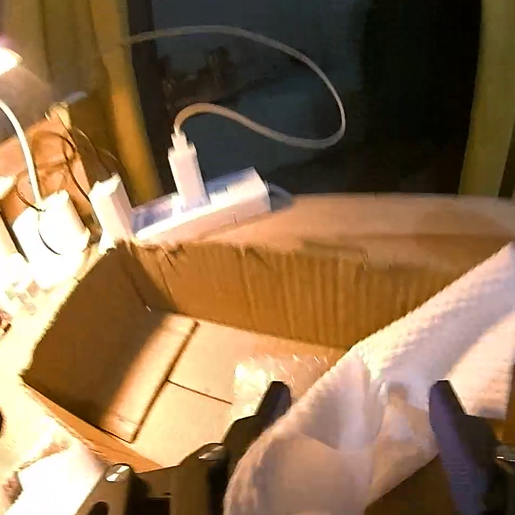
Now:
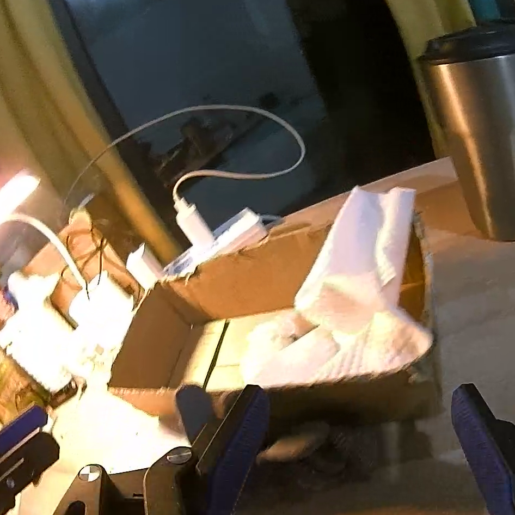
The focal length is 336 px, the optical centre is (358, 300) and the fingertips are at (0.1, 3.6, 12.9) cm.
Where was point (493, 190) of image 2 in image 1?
out of view
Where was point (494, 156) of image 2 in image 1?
out of view
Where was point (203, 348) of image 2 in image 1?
[157, 349]
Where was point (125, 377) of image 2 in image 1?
[49, 363]
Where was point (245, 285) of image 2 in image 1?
[240, 291]
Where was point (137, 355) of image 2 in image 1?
[72, 334]
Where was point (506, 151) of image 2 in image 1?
out of view
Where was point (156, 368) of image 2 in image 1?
[92, 356]
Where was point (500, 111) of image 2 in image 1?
out of view
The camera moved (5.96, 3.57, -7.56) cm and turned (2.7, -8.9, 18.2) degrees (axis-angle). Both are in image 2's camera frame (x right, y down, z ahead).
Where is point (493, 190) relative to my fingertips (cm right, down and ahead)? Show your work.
Match in image 1: out of view, so can't triangulate
Depth by eye ≈ 23.0 cm
Right of the camera ≈ 10.2 cm
Down from the camera ≈ -8.3 cm
Offset = (right, down, depth) − fingertips = (10.2, -8.3, 23.0) − (0.1, 3.6, 12.9) = (10.1, -11.9, 10.1) cm
Would closing now pinch that exact spot? no
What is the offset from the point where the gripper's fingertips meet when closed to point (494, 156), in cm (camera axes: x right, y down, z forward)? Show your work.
Match in image 1: out of view, so can't triangulate
Depth by eye ≈ 20.7 cm
Right of the camera ≈ 9.6 cm
Down from the camera ≈ -10.2 cm
Offset = (right, down, depth) − fingertips = (9.6, -10.2, 20.7) − (0.1, 3.6, 12.9) = (9.5, -13.8, 7.8) cm
Would closing now pinch that exact spot? no
